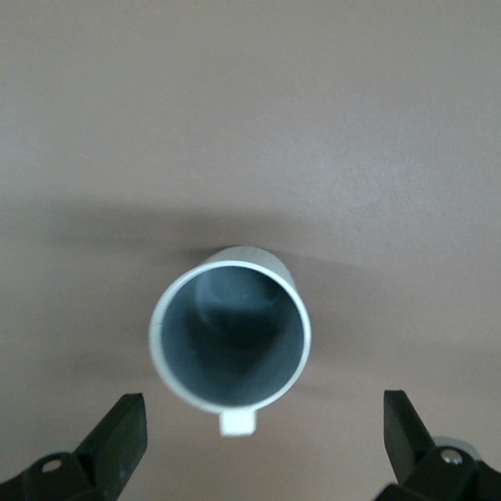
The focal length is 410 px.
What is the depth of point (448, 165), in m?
0.292
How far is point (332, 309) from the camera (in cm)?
30.5
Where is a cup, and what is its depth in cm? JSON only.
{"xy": [230, 324], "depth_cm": 30.2}
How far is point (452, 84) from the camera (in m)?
0.284
